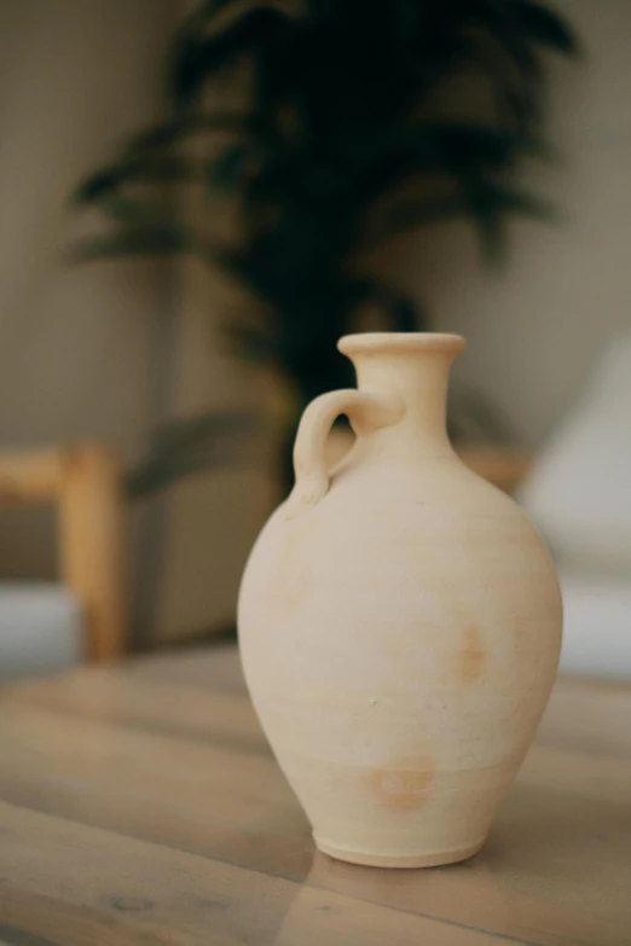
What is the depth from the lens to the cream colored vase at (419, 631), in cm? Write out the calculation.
Edge pixels: (399, 332), (399, 866)
True span across the view ≈ 27.0 cm
Span in the image = 866 − 332 = 534 px
Focal length ≈ 1130 px
Depth = focal length × true span / span in the image = 1130 × 27.0 / 534 = 57.1 cm
